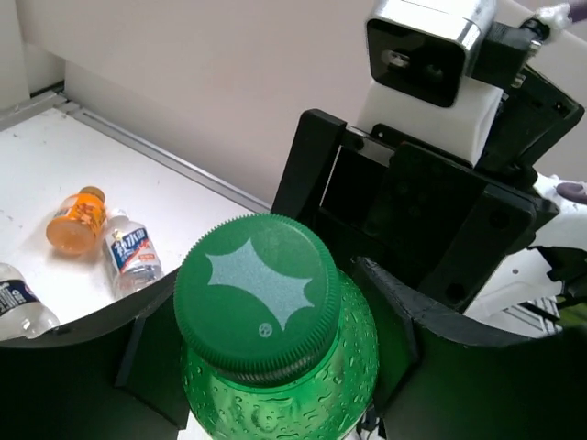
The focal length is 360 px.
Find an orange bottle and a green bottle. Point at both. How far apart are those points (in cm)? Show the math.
Orange bottle: at (74, 228), depth ≈ 49.3 cm
Green bottle: at (280, 362), depth ≈ 7.2 cm
Difference across the image ≈ 30.4 cm
Depth difference = 49.3 - 7.2 = 42.1 cm
Straight-line distance = √(difference across the image² + depth difference²) = √(30.4² + 42.1²) = 51.9 cm
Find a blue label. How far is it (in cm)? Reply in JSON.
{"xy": [15, 292], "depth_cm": 41.5}
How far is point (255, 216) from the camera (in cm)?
8.9
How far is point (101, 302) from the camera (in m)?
0.504
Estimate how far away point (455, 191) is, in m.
0.153
